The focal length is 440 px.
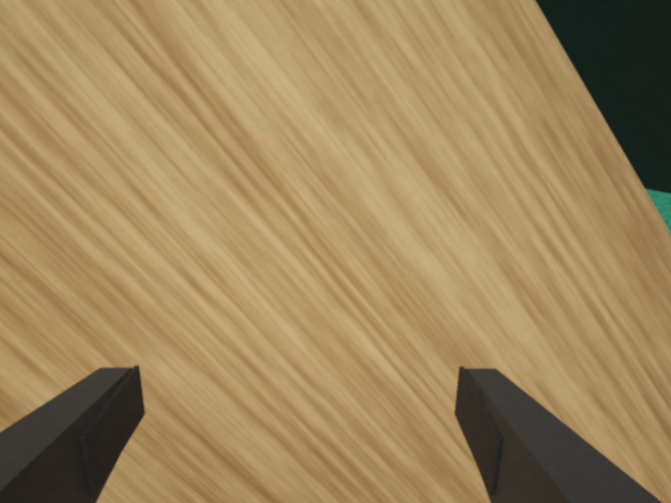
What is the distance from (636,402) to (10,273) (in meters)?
0.277

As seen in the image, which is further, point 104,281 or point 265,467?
point 265,467

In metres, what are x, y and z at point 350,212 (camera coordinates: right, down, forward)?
(0.006, -0.015, 0.175)

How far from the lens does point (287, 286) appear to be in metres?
0.182

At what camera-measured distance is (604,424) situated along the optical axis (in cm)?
20.8

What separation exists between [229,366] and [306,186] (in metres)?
0.085

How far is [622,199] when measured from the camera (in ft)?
0.583

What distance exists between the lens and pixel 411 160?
170 mm

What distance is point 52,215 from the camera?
170 millimetres

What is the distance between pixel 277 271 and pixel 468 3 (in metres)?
0.122

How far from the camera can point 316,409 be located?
0.199 m

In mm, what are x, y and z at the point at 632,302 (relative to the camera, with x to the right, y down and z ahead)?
(128, 22, 191)

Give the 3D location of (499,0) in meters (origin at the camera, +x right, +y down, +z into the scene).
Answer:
(0.058, -0.089, 0.155)

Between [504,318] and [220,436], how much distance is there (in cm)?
13.7

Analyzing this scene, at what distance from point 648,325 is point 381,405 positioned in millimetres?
122

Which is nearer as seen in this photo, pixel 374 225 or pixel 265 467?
pixel 374 225

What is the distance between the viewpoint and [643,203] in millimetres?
178

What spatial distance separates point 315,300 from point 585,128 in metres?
0.125

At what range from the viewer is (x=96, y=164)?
16.6 centimetres

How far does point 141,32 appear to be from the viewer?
154 mm
